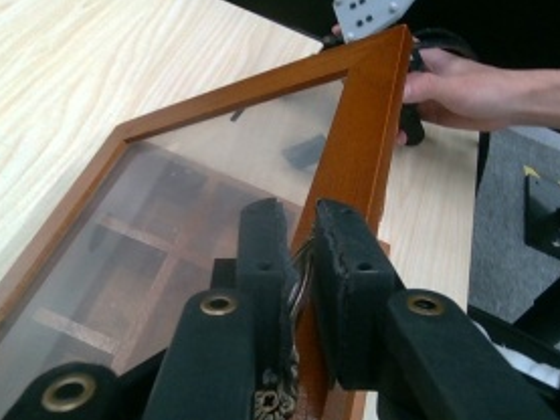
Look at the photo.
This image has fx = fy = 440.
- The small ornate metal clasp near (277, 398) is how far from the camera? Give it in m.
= 0.084
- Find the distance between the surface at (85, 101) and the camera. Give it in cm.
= 36.6
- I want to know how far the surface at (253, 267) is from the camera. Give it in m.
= 0.080
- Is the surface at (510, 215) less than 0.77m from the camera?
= no
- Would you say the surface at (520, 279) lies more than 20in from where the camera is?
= yes
